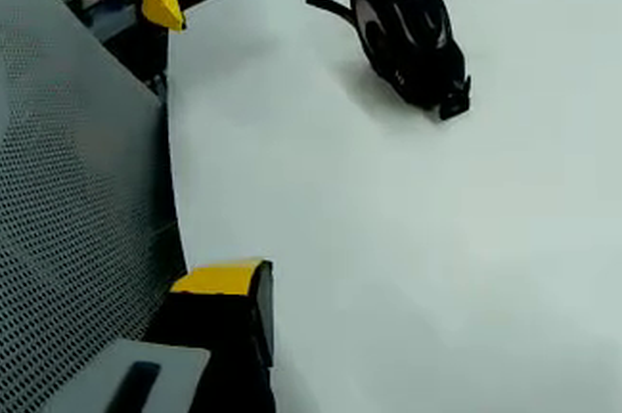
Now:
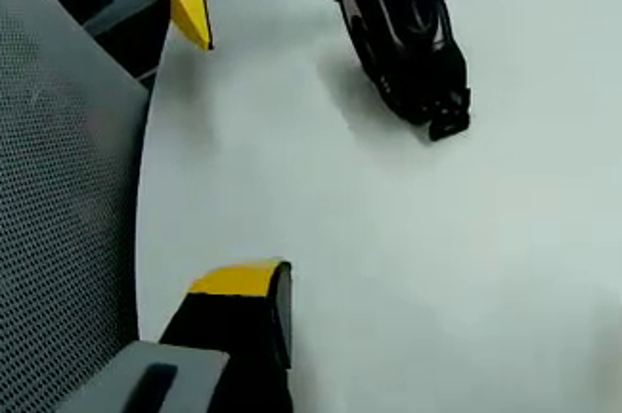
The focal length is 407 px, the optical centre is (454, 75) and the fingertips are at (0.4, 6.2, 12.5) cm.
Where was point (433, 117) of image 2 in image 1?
[441, 101]
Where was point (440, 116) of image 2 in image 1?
[447, 99]
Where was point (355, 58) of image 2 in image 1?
[362, 57]
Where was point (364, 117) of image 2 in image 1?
[373, 105]
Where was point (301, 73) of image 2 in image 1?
[313, 72]
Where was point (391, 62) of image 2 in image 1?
[406, 58]
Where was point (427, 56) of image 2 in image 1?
[432, 52]
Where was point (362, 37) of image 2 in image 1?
[377, 38]
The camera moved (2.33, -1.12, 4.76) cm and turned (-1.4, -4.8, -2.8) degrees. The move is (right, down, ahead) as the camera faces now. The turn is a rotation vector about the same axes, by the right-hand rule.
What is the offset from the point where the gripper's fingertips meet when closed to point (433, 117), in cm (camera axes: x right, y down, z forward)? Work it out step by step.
In image 1: (441, 101)
Lens distortion: small
Without the rotation = (441, 101) rotated by (1.4, 4.8, 2.8) degrees = (474, 91)
Shift in x = 474 − 433 = 41 px
Pixels from centre = 474 − 454 = 20 px
Depth = (focal length × move right − pixels from centre × move ahead) ÷ shift = (407 × 2.33 − 20 × 4.76) ÷ 41 = (948.31 − 95.2) ÷ 41 = 853.11 ÷ 41 = 20.8 cm
Right of the camera = (x − centre x) × depth ÷ focal length = (433 − 454) × 20.8 ÷ 407 = -1.1 cm
Down from the camera = (y − centre y) × depth ÷ focal length = (117 − 75) × 20.8 ÷ 407 = 2.1 cm
From the fingertips = (right, down, depth) − fingertips = (-1.1, 2.1, 20.8) − (0.4, 6.2, 12.5) = (-1.5, -4.1, 8.3) cm
Between the fingers? no
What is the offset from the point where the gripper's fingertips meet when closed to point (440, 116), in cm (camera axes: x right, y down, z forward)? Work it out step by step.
In image 1: (447, 99)
Lens distortion: small
Without the rotation = (447, 99) rotated by (1.4, 4.8, 2.8) degrees = (480, 90)
Shift in x = 480 − 440 = 40 px
Pixels from centre = 480 − 454 = 26 px
Depth = (focal length × move right − pixels from centre × move ahead) ÷ shift = (407 × 2.33 − 26 × 4.76) ÷ 40 = (948.31 − 123.76) ÷ 40 = 824.55 ÷ 40 = 20.6 cm
Right of the camera = (x − centre x) × depth ÷ focal length = (440 − 454) × 20.6 ÷ 407 = -0.7 cm
Down from the camera = (y − centre y) × depth ÷ focal length = (116 − 75) × 20.6 ÷ 407 = 2.1 cm
From the fingertips = (right, down, depth) − fingertips = (-0.7, 2.1, 20.6) − (0.4, 6.2, 12.5) = (-1.1, -4.1, 8.1) cm
Between the fingers? no
